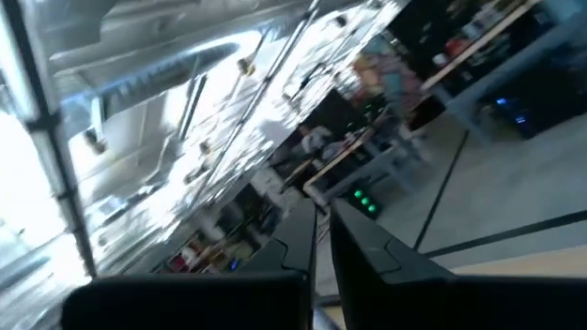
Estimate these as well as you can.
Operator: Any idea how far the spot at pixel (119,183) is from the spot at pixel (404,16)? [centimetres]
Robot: About 342.7 centimetres.
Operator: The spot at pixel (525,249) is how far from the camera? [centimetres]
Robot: About 149.8 centimetres.
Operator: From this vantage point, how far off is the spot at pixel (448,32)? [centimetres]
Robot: About 290.3 centimetres.
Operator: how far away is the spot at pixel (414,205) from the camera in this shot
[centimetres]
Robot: About 275.3 centimetres.
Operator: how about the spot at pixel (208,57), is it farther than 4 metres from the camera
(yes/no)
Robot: No.
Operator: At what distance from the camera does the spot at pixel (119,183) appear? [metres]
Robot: About 3.203 metres.
